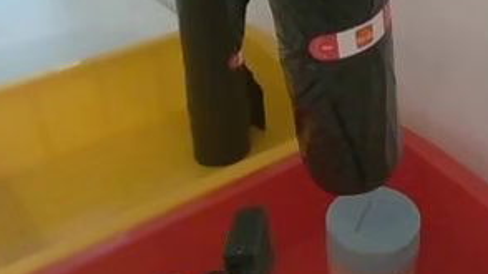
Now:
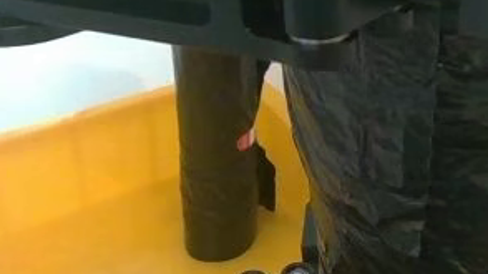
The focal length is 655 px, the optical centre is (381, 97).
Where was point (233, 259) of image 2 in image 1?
[233, 164]
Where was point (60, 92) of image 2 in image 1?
[80, 55]
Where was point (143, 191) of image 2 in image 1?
[156, 122]
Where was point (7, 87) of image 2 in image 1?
[35, 54]
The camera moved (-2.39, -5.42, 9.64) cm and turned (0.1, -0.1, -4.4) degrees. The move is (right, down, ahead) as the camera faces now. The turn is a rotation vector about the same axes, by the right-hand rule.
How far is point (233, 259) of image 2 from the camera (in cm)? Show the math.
Match in image 1: (233, 164)
Lens distortion: small
Corrected for the turn = (233, 164) rotated by (-0.1, 0.1, 4.4) degrees = (229, 154)
Parallax in y = 154 - 259 = -105 px
Pixels from centre = 154 - 97 = 57 px
Depth = (focal length × move down - pixels from centre × move ahead) / parallax = (655 × (-5.42) - 57 × 9.64) / (-105) = (-3550.1 - 549.48) / (-105) = -4099.58 / (-105) = 39.0 cm
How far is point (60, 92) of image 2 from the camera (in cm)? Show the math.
Match in image 1: (80, 55)
Lens distortion: small
Corrected for the turn = (80, 55) rotated by (-0.1, 0.1, 4.4) degrees = (85, 33)
Parallax in y = 33 - 92 = -59 px
Pixels from centre = 33 - 97 = -64 px
Depth = (focal length × move down - pixels from centre × move ahead) / parallax = (655 × (-5.42) - (-64) × 9.64) / (-59) = (-3550.1 - (-616.96)) / (-59) = -2933.14 / (-59) = 49.7 cm
